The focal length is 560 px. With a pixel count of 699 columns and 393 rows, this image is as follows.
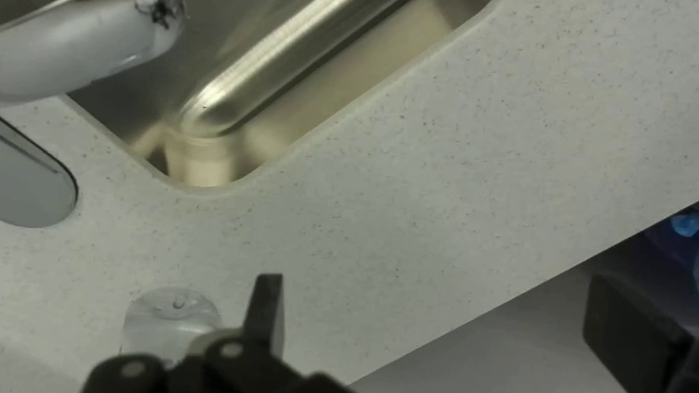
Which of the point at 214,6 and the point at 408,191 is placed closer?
the point at 408,191

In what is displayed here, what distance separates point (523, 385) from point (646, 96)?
52.7cm

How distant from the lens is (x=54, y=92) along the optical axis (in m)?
0.184

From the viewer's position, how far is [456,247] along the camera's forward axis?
0.452 meters

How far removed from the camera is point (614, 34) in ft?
1.184

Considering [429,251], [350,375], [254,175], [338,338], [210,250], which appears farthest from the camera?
[350,375]

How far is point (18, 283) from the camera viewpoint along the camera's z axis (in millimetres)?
405

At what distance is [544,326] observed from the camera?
30.45 inches

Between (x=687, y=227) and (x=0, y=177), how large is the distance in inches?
24.12

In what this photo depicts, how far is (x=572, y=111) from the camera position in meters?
0.390

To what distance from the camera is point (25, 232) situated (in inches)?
14.87

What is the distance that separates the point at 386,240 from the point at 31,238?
0.842ft

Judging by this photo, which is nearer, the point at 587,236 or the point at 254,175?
the point at 254,175

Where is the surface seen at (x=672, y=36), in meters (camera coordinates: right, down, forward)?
(0.203, -0.101, 0.369)

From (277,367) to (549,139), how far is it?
340 millimetres

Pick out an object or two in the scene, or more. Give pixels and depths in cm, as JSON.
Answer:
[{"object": "spout", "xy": [70, 44], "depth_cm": 16.9}]

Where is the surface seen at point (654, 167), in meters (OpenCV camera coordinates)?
(0.227, -0.021, 0.433)

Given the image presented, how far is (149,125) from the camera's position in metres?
0.475
